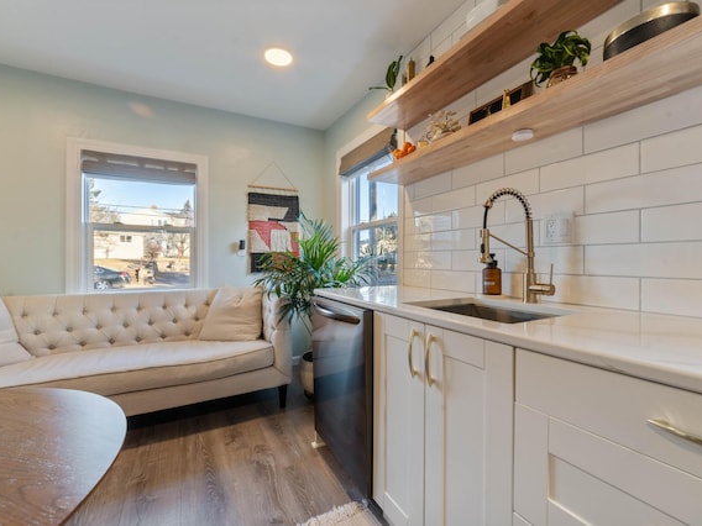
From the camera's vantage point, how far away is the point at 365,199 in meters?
2.89

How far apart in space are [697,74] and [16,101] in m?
3.59

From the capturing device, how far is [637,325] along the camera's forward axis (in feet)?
2.63

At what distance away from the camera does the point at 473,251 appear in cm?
159

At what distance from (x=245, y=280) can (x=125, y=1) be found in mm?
2025

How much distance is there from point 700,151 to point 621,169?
0.62ft

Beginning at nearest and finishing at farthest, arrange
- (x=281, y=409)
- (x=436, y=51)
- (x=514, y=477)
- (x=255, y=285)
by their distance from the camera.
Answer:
(x=514, y=477) < (x=436, y=51) < (x=281, y=409) < (x=255, y=285)

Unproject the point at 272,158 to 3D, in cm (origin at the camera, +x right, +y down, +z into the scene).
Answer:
(-74, -99, 314)

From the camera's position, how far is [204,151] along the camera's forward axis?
114 inches

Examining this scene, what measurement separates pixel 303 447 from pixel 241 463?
1.08 ft

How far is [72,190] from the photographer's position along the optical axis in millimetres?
2483

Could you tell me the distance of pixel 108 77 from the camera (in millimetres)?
2444

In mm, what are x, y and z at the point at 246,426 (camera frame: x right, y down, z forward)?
(-656, 1040, 2104)

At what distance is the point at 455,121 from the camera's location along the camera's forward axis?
1599 mm

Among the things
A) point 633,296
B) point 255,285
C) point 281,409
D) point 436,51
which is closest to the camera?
point 633,296

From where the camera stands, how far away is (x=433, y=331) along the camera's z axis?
99 cm

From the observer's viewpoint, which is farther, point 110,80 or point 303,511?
point 110,80

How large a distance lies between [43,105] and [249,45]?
1.61 m

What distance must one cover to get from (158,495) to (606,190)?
86.4 inches

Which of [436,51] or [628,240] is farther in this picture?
[436,51]

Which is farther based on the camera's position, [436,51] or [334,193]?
[334,193]

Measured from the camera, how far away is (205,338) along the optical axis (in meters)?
2.45

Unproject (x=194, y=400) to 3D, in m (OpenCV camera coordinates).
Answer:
(-0.96, 0.85, 2.06)
